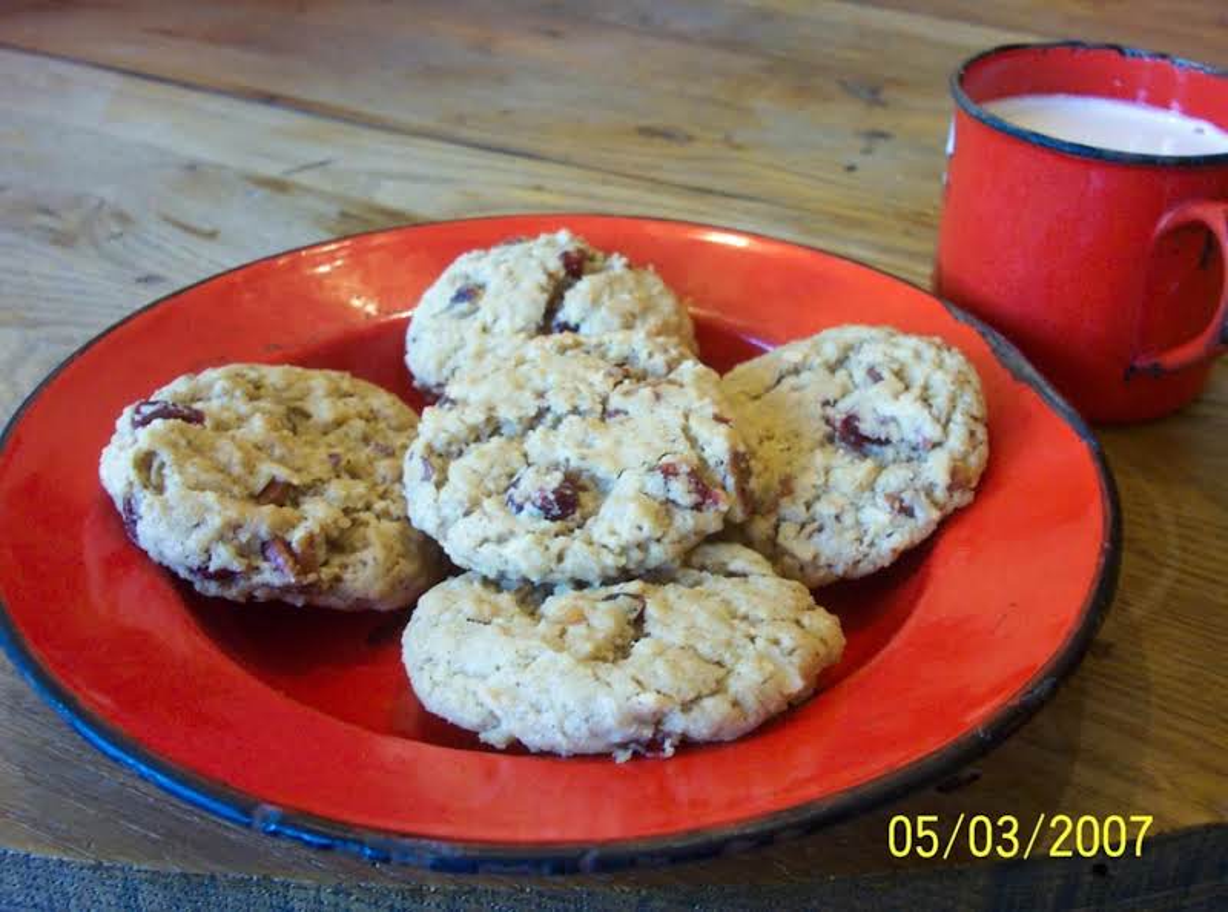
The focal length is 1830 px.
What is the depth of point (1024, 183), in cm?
43.2
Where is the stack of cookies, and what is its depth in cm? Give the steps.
Position in the image: (568, 496)
Edges: (108, 490), (961, 502)
Span in the image = √((961 - 108)² + (502 - 490)²) = 853 px
Actual span ≈ 17.8 cm
Depth = focal length · actual span / span in the image = 1830 · 17.8 / 853 = 38.2 cm
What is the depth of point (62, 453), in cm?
39.3
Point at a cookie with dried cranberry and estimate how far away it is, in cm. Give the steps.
Position in the image: (620, 657)
Edges: (409, 670), (841, 642)
Span in the image = √((841 - 409)² + (670 - 642)²) = 433 px
Actual span ≈ 8.2 cm
Depth = focal length · actual span / span in the image = 1830 · 8.2 / 433 = 34.7 cm
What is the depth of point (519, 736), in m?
0.334
